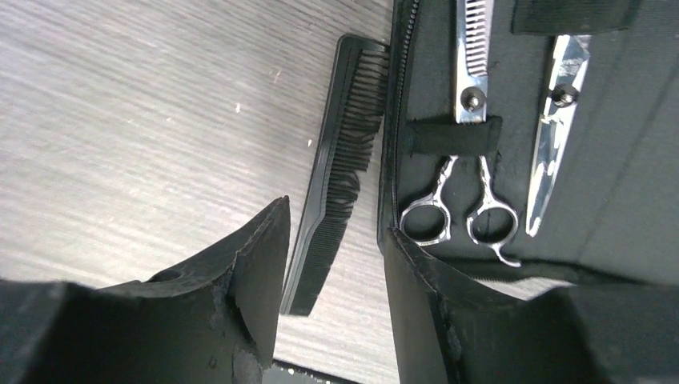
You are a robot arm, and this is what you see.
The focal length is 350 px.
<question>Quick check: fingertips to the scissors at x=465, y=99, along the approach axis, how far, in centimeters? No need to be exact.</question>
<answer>3</answer>
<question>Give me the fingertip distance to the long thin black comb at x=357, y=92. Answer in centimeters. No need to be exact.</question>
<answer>6</answer>
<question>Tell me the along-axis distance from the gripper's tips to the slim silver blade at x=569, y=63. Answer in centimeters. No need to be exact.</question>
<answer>4</answer>
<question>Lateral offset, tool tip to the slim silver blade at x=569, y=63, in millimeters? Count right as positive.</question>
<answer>88</answer>
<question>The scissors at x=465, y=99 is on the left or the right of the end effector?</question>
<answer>right</answer>
